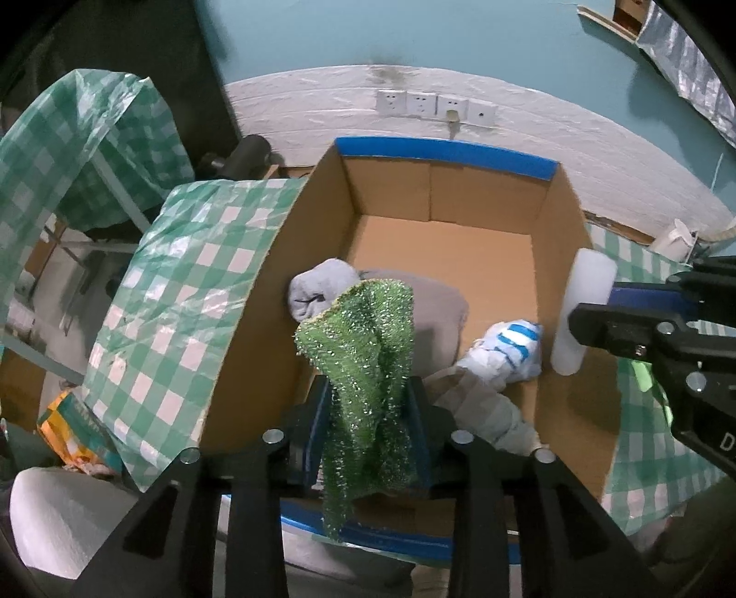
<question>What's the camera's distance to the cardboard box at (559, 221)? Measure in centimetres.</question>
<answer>~20.1 centimetres.</answer>
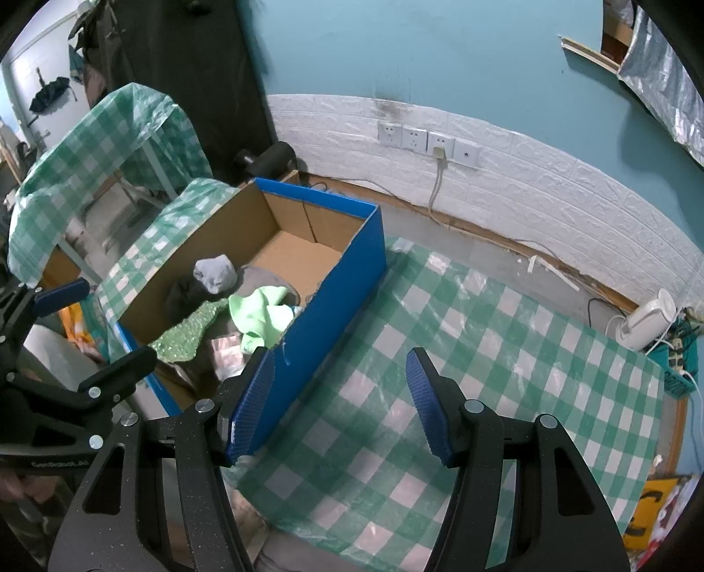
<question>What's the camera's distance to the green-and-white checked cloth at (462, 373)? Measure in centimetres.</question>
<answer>~29.8 centimetres.</answer>
